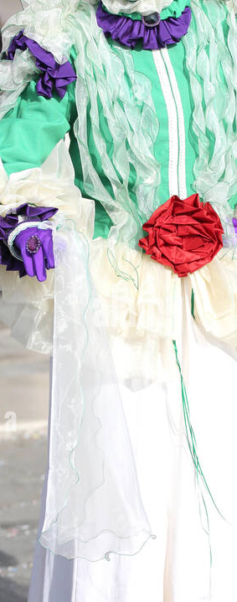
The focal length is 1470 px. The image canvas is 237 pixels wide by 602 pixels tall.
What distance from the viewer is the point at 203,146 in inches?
117

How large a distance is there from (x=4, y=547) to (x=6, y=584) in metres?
0.35

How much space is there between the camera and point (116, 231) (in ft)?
9.66

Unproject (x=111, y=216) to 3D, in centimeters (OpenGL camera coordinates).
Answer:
(-1, 17, -295)

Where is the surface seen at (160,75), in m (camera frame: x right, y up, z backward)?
(0.08, 0.45, -2.96)

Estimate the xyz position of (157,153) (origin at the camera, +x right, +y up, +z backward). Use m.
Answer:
(0.08, 0.30, -2.95)

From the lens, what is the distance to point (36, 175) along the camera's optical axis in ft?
9.28

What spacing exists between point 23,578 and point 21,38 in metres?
1.97

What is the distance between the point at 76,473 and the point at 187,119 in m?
0.76

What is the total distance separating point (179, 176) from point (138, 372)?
0.41 metres

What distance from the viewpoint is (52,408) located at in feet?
9.27

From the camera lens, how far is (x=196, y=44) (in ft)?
9.83

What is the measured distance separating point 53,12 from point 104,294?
577mm

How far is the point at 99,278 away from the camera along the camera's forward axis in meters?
2.90

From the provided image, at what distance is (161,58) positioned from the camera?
117 inches

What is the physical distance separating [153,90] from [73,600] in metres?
1.03

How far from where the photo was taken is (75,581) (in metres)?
2.91

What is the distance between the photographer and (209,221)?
294cm
